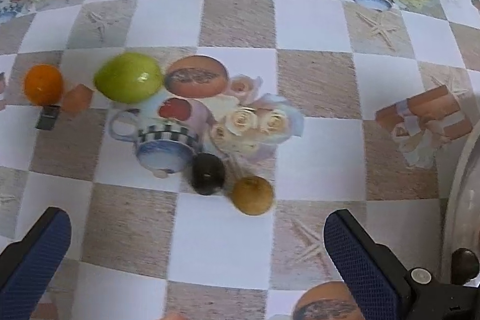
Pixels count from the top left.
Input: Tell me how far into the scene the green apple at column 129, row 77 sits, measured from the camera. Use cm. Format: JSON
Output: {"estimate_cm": 22.0}
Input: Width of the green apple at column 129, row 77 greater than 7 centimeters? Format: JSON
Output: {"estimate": false}
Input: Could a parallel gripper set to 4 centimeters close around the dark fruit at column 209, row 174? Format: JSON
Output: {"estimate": true}
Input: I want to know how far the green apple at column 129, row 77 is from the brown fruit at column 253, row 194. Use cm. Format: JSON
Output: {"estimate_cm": 12.0}
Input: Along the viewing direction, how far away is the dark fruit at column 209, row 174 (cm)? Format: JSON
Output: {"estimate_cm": 19.3}
